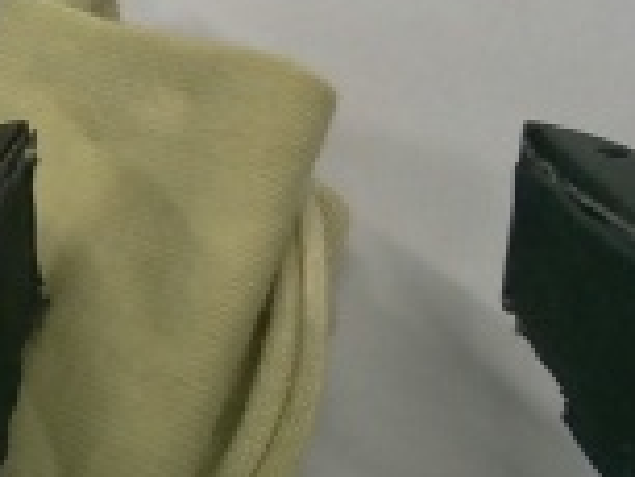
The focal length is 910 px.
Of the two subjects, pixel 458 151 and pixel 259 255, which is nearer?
pixel 259 255

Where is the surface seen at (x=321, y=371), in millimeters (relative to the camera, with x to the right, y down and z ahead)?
(0, 16, 115)

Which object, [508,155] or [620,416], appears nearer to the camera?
[620,416]

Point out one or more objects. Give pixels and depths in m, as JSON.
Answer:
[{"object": "folded yellow cloth", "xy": [151, 325], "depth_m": 0.098}]

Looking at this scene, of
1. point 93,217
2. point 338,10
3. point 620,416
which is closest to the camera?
point 620,416

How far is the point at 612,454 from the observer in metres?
0.09

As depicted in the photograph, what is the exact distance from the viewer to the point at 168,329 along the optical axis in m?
0.10

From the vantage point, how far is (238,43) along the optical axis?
0.505 feet

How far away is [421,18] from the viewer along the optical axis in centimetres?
15.3

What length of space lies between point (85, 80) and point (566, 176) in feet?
0.20

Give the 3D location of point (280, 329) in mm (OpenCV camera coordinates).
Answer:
(-4, 10, 102)

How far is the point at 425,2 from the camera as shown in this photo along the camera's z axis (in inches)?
6.07

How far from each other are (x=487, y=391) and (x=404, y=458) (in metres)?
0.01

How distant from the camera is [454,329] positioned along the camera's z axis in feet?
0.42

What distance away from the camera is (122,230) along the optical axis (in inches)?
4.05

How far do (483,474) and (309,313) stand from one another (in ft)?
0.10

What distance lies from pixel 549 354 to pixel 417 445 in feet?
0.11

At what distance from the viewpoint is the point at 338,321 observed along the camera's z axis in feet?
0.43
